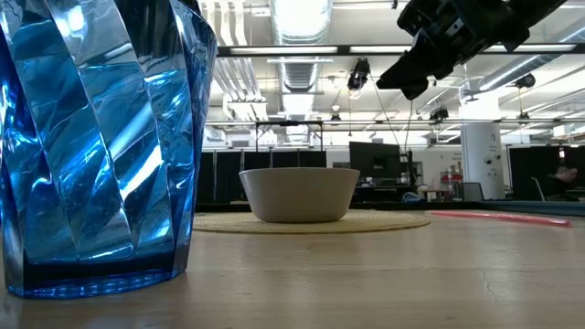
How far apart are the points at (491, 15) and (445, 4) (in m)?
0.112
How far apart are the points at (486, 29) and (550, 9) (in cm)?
18.5
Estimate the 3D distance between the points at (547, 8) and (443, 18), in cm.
14.3
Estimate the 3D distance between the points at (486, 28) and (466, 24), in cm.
2.1
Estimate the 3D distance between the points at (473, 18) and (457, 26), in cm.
2.4
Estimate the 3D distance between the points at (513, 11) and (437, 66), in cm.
14.1
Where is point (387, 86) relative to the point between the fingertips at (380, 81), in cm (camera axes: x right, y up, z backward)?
1.1, -0.4, -0.8
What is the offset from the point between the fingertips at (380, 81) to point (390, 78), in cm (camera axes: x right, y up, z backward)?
0.9, 0.1, 1.3
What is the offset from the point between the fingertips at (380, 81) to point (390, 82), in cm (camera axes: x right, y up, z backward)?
1.7, 0.1, -0.9
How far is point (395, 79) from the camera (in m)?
0.390
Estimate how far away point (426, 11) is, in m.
0.400
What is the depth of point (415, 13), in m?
0.411
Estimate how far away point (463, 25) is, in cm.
34.1
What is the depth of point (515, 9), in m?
0.419
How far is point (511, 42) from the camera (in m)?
0.426
